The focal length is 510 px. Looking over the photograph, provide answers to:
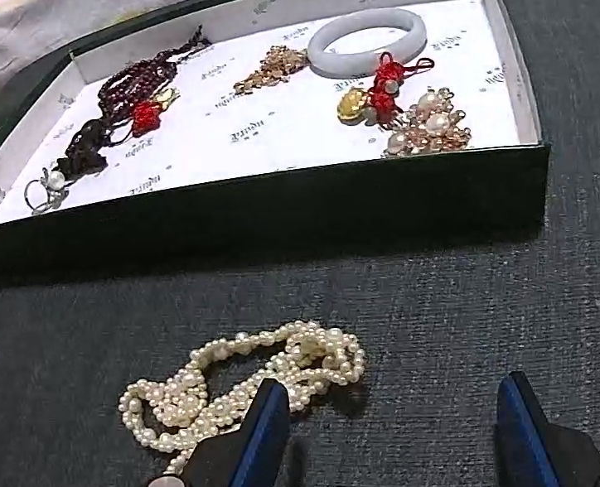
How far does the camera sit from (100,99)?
0.32 m

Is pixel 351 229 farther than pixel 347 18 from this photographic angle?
No

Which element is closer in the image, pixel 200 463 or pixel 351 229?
pixel 200 463

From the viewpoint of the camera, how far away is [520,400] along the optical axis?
0.321ft

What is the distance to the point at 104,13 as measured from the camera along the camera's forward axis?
0.58m

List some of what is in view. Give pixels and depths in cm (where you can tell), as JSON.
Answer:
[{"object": "shallow green tray", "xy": [238, 223], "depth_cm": 18.3}, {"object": "bundled pearl necklace", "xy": [238, 380]}]

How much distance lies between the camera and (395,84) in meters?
0.23

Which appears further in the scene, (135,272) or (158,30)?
(158,30)

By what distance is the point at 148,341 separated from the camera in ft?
0.60

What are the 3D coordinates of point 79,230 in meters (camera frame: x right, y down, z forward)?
(-0.095, -0.006, 0.203)

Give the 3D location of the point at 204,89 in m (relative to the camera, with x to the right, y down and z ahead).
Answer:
(-0.062, -0.095, 0.302)

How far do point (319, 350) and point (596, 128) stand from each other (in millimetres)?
148

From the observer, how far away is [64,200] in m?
0.27

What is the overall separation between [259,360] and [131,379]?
5.2 cm

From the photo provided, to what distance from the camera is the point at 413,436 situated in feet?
0.42

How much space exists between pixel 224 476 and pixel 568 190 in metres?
0.15

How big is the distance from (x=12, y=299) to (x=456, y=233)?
0.711 ft

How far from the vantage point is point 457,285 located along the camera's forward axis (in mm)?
156
